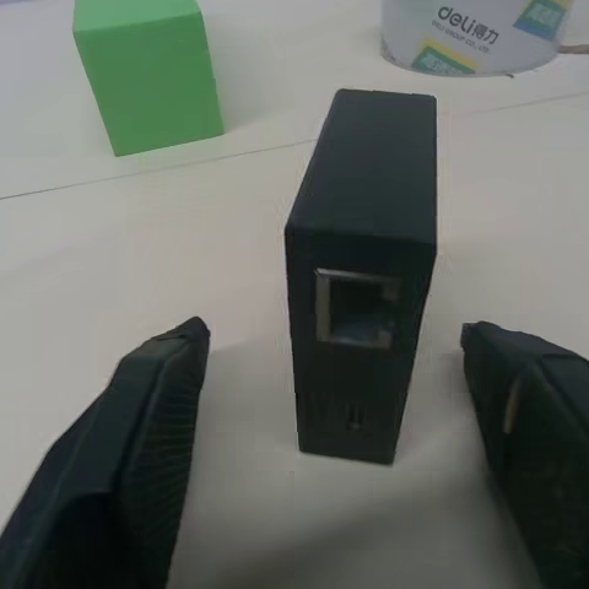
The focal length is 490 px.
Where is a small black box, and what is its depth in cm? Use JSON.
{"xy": [362, 258], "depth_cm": 6.7}
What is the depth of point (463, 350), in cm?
10.9
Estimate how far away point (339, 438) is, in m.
0.09
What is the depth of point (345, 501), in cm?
9.1
